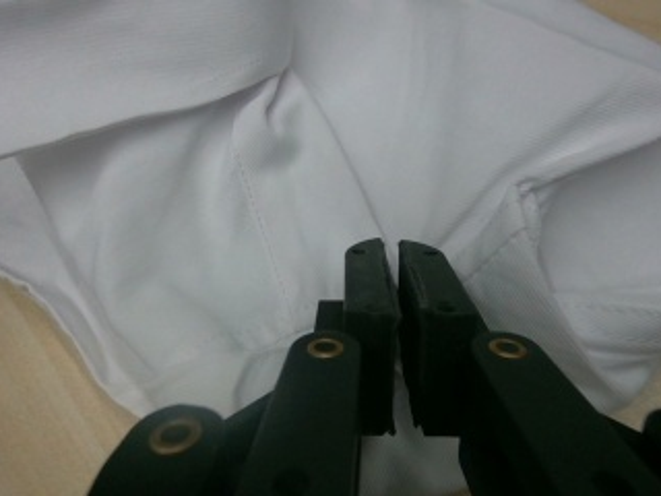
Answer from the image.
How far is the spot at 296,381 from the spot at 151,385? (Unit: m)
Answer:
0.052 m
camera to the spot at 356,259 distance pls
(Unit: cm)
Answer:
9.6 cm
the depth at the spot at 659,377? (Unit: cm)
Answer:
8.5 cm
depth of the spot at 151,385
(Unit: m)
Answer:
0.101 m
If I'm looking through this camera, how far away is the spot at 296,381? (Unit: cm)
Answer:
6.4 cm
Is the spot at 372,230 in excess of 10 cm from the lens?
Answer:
yes
